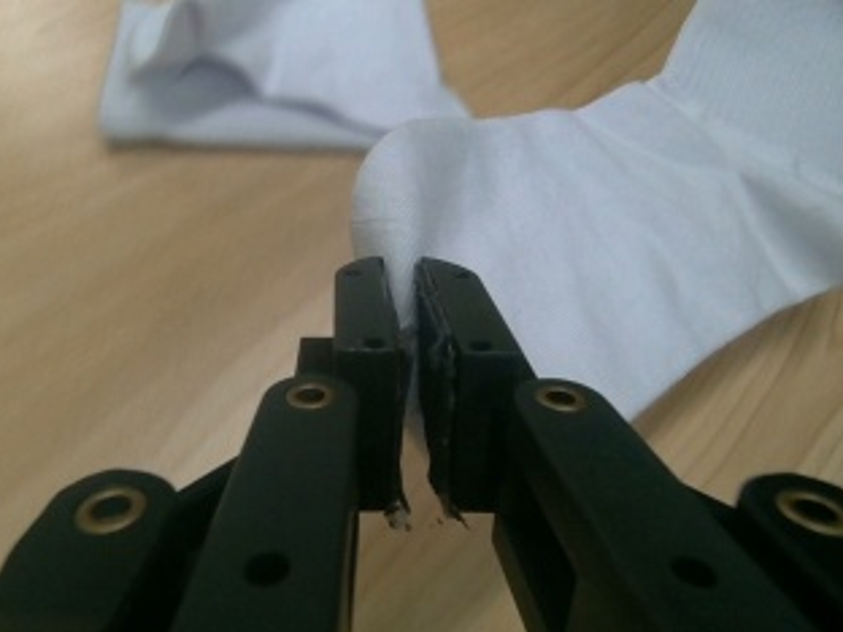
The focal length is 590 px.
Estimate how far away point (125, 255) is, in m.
0.188
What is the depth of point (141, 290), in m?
0.183
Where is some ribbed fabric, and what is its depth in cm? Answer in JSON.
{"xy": [782, 66], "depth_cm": 20.2}
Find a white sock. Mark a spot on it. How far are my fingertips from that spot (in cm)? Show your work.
Where the fingertips would meet: pixel (414, 334), depth ≈ 11.2 cm
White sock: pixel (236, 74), depth ≈ 21.4 cm
Ahead = object depth − fingertip depth = 21.4 − 11.2 = 10.2 cm
Right of the fingertips ≈ -5.6 cm
Down from the fingertips ≈ -9.3 cm
Total distance = √(ahead² + right² + down²) = √(10.2² + (-5.6)² + (-9.3)²) = 14.9 cm
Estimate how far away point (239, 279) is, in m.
0.188
